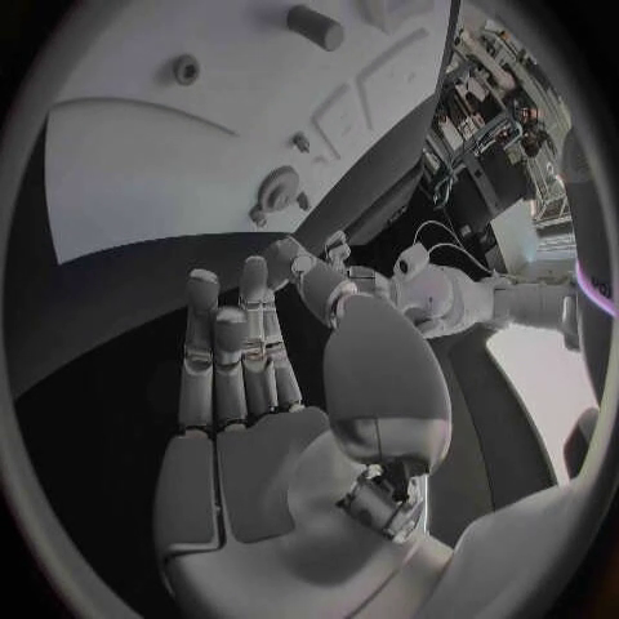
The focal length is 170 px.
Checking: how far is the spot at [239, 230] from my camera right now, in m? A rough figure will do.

The distance from the camera to the spot at [239, 230] is 0.23 m.

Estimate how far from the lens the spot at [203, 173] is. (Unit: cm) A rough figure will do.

Along the camera's viewing axis, the spot at [203, 173] is 12 cm out.

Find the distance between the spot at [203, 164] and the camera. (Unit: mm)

Seen from the camera, the spot at [203, 164] lies at a depth of 115 mm.

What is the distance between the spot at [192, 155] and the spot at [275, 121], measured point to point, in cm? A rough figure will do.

The spot at [192, 155] and the spot at [275, 121] are 8 cm apart.

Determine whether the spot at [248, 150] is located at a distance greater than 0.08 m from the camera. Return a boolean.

True

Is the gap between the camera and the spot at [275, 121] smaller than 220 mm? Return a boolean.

True

